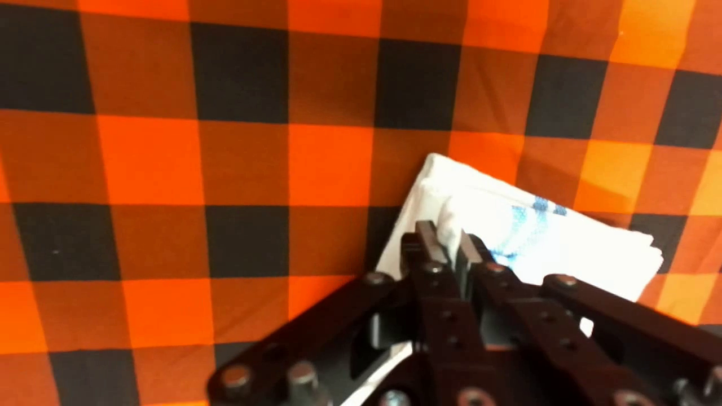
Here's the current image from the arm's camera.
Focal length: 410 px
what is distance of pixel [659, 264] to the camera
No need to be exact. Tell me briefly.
Approximately 25 cm.
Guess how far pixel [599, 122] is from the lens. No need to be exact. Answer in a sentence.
It's 22 cm away.
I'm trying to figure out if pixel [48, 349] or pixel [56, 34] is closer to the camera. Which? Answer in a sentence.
Pixel [56, 34] is in front.
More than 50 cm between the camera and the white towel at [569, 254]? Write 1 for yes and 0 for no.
0
